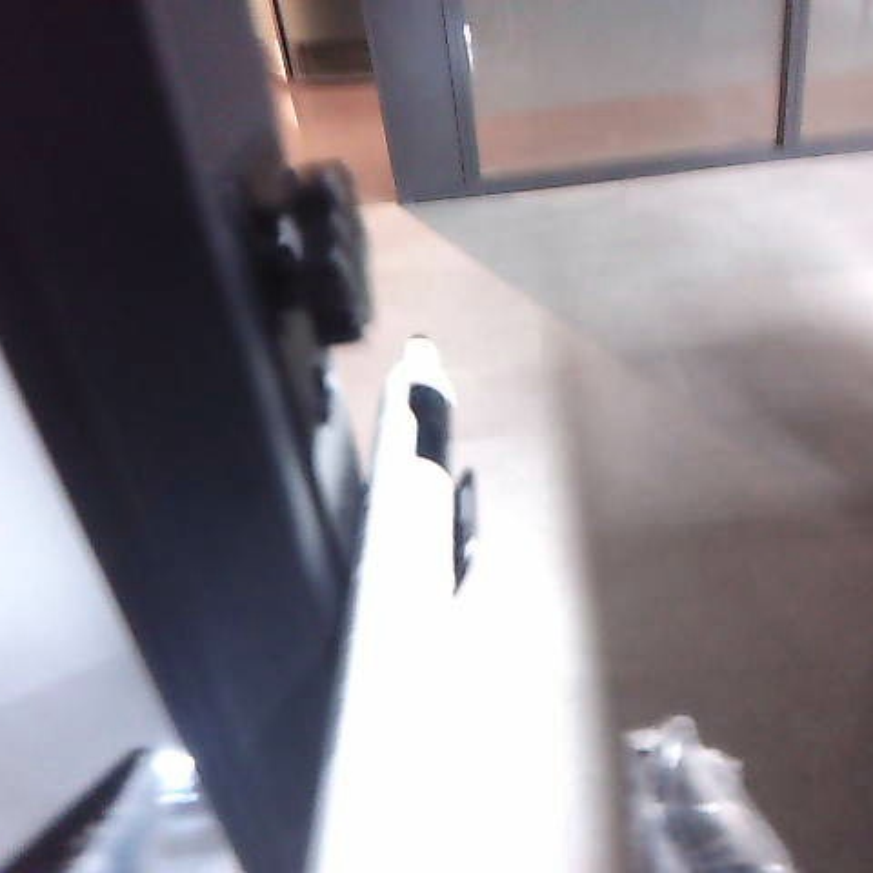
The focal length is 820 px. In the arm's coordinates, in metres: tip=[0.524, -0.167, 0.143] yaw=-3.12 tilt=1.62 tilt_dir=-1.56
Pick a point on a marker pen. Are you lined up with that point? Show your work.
Marker pen: pixel (431, 410)
Going straight down, the gripper lands at: (399, 759)
Offset right in the picture ≈ -0.001 m
Offset up in the picture ≈ 0.082 m
Picture right, in the arm's axes = (cos(yaw), sin(yaw)) = (cos(-3.12), sin(-3.12)) = (-1.000, -0.022)
Picture up, in the arm's axes = (-sin(yaw), cos(yaw)) = (0.022, -1.000)
Move = offset right · picture right + offset up · picture up = -0.001 · (-1.000, -0.022) + 0.082 · (0.022, -1.000) = (0.003, -0.082) m
Goal = tip + move = (0.524, -0.167) + (0.003, -0.082) = (0.527, -0.249) m
Distance to move = √(0.003² + (-0.082)²) = 0.082 m
Lined up (within 0.02 m)? 0.082 ≥ 0.02, so no
